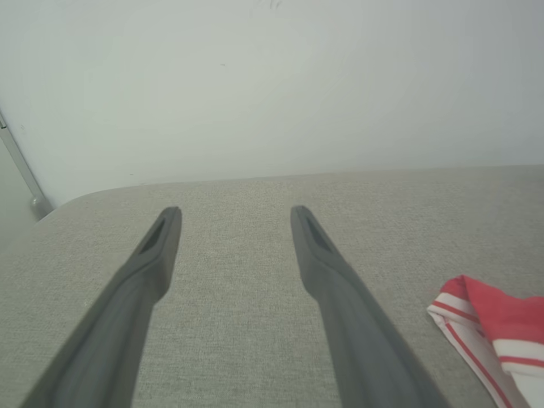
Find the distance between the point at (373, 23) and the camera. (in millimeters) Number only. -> 507
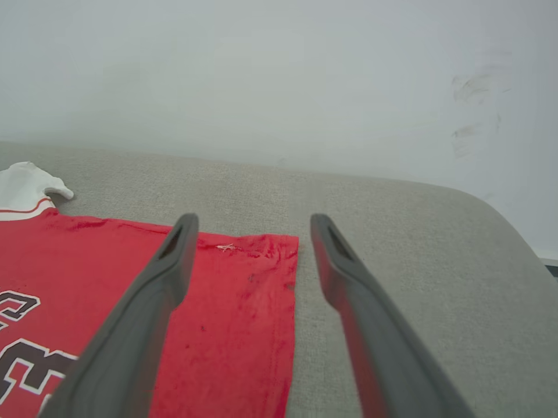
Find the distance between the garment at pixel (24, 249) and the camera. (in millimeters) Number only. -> 269
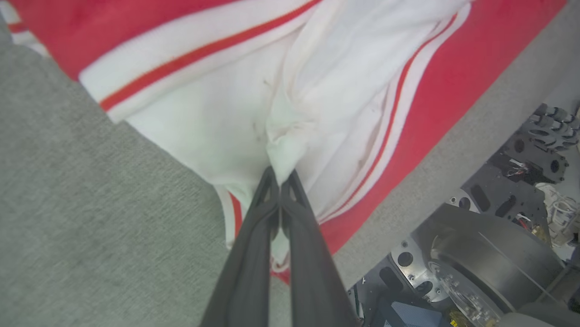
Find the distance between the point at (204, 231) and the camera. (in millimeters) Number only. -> 114
